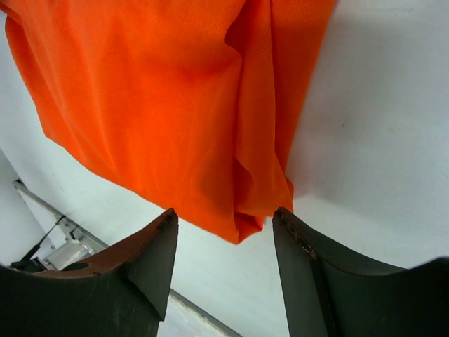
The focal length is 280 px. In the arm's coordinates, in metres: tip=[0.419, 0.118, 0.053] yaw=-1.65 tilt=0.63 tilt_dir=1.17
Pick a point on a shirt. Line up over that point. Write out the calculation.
Shirt: at (168, 105)
Where the gripper would land: (248, 187)
Offset right in the picture ≈ -0.054 m
Offset up in the picture ≈ 0.041 m
Picture right, in the arm's axes = (cos(yaw), sin(yaw)) = (cos(-1.65), sin(-1.65)) = (-0.079, -0.997)
Picture up, in the arm's axes = (-sin(yaw), cos(yaw)) = (0.997, -0.079)
Move = offset right × picture right + offset up × picture up = -0.054 × (-0.079, -0.997) + 0.041 × (0.997, -0.079) = (0.045, 0.051) m
Goal = tip + move = (0.419, 0.118) + (0.045, 0.051) = (0.464, 0.169) m
Length of the move = √(0.045² + 0.051²) = 0.068 m
Lined up before the move (within 0.02 m)? 0.068 ≥ 0.02, so no
